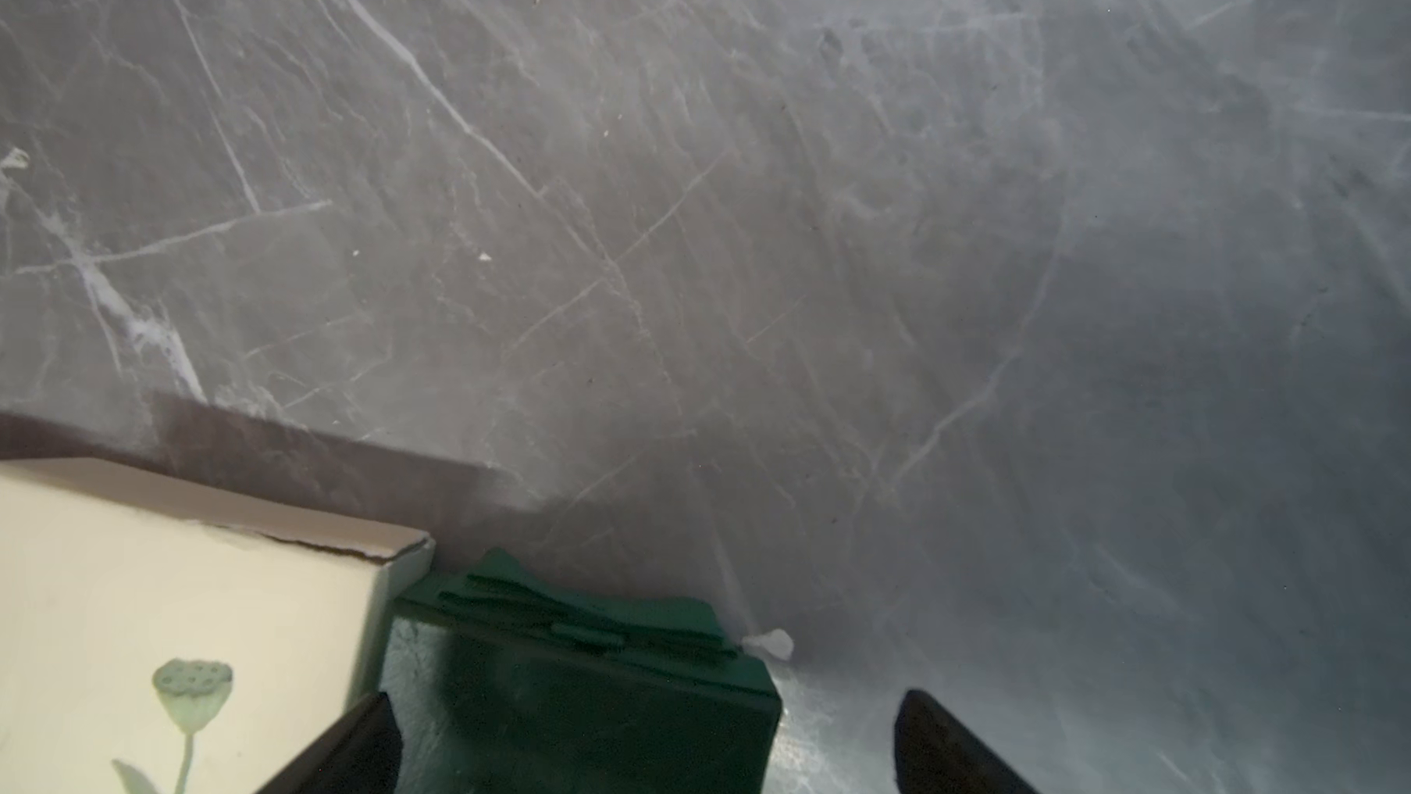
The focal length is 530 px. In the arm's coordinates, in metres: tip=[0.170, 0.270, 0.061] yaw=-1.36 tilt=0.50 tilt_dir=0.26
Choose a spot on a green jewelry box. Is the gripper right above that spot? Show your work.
Green jewelry box: pixel (586, 717)
Spot straight below the gripper: (650, 690)
Offset right in the image ≈ -0.013 m
Offset up in the image ≈ -0.005 m
Image right, in the arm's axes = (cos(yaw), sin(yaw)) = (cos(-1.36), sin(-1.36)) = (0.209, -0.978)
Image up, in the arm's axes = (-sin(yaw), cos(yaw)) = (0.978, 0.209)
Move = offset right × image right + offset up × image up = -0.013 × (0.209, -0.978) + (-0.005) × (0.978, 0.209) = (-0.008, 0.012) m
New position = tip + move = (0.170, 0.270) + (-0.008, 0.012) = (0.162, 0.282) m
Length of the move = √((-0.008)² + 0.012²) = 0.014 m
Lined up (within 0.02 m)? 0.014 < 0.02, so yes
